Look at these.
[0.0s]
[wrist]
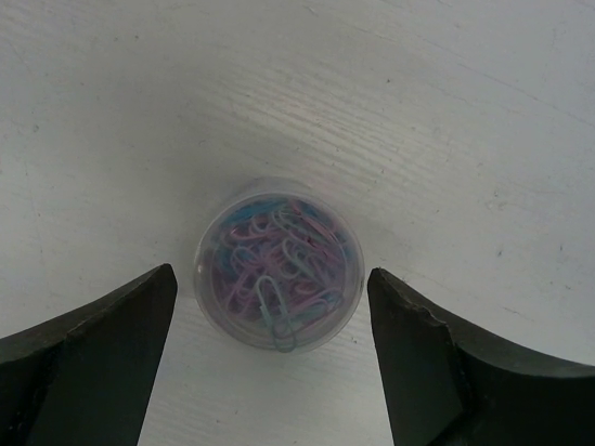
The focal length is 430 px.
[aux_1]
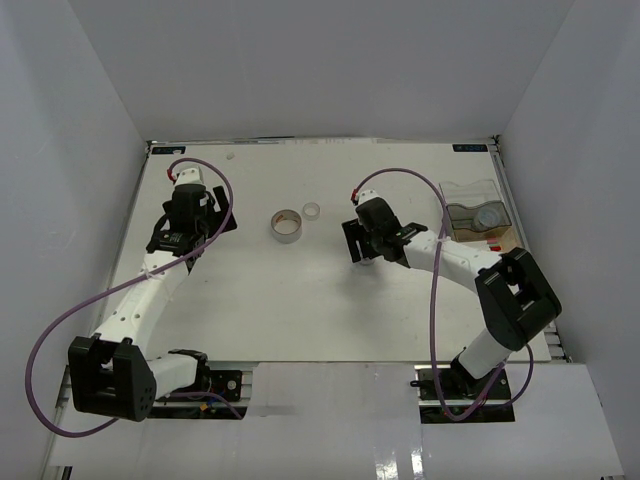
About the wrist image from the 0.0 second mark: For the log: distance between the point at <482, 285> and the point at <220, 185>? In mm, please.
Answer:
135
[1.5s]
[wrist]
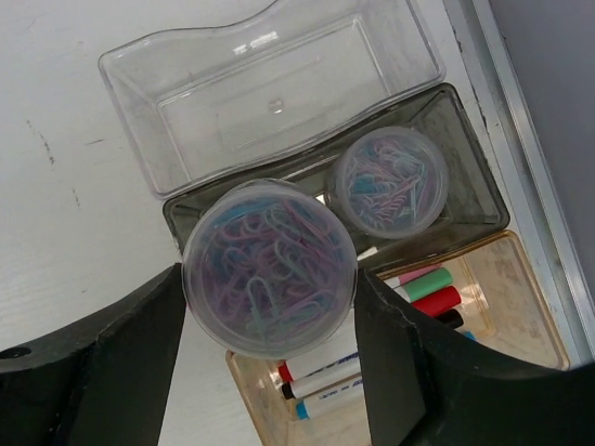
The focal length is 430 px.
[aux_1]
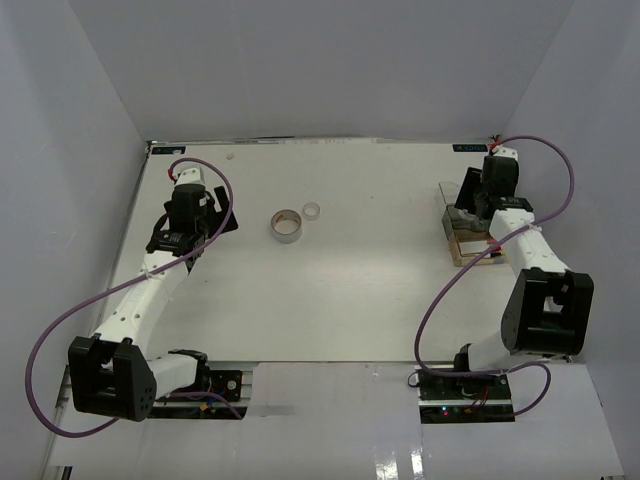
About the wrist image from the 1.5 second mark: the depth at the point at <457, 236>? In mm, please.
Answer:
224
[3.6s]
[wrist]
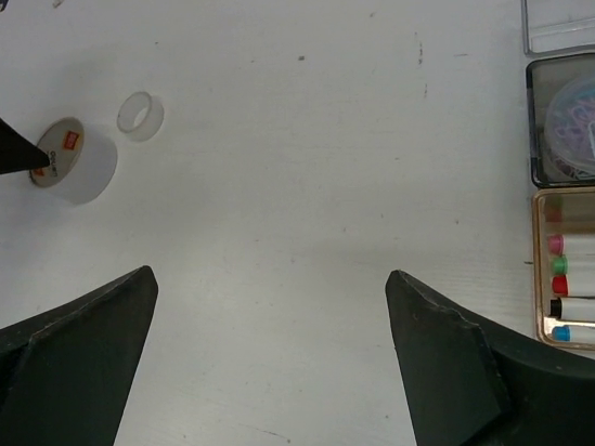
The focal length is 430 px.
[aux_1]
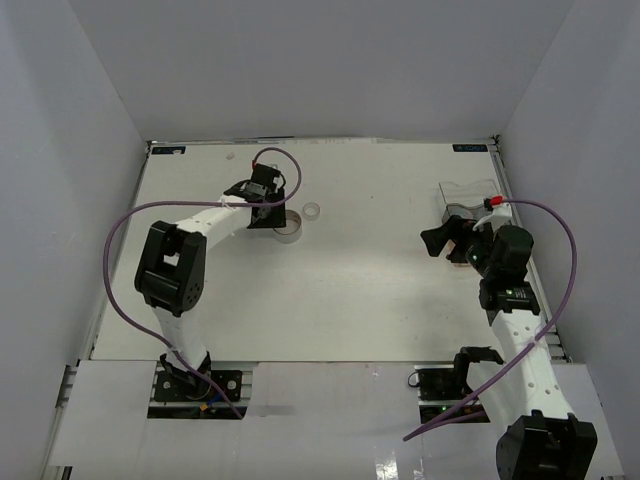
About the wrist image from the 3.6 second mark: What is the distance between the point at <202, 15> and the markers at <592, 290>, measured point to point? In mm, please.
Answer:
463
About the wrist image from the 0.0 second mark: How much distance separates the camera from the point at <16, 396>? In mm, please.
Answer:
63
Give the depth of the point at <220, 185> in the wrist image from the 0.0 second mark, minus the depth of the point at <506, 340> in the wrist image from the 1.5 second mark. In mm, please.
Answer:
-82
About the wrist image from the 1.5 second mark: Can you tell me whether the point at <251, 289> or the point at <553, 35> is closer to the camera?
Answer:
point at <251, 289>
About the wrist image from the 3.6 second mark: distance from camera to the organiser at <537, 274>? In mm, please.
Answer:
217
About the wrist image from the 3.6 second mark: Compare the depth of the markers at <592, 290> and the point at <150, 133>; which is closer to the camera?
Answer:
markers at <592, 290>
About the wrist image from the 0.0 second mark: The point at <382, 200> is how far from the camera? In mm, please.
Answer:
197
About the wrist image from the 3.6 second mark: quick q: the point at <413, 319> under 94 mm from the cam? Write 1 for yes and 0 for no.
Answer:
0
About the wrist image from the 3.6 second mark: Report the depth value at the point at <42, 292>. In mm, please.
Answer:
447
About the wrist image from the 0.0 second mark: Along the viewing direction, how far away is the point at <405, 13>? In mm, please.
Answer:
184
